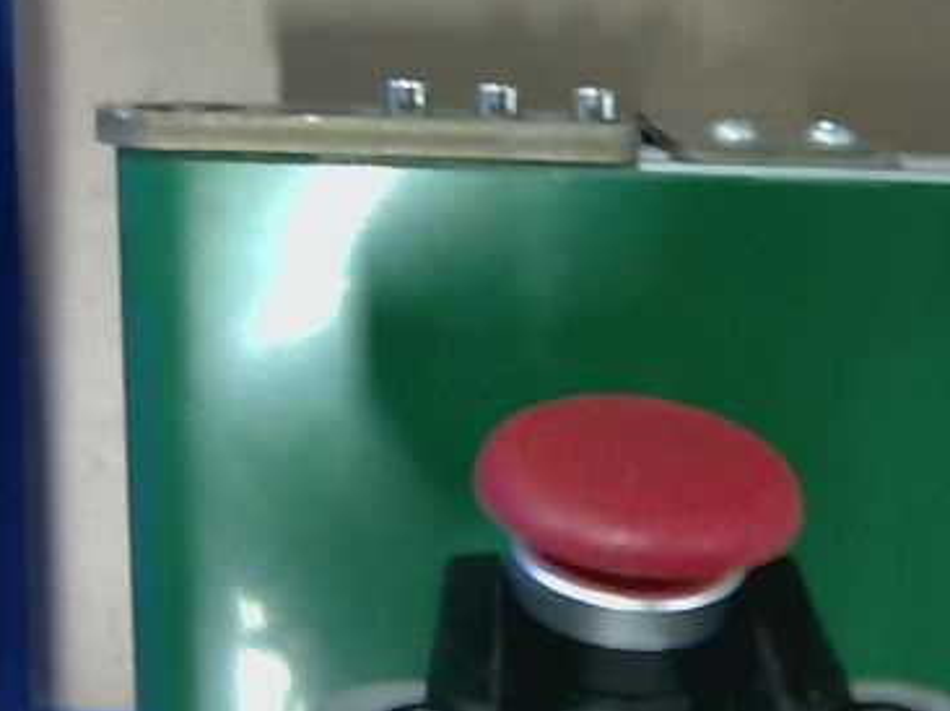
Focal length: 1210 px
Looking at the red button at pixel (637,491), how wide is it? Tell me briefly. The width of the red button at pixel (637,491) is 39 mm.
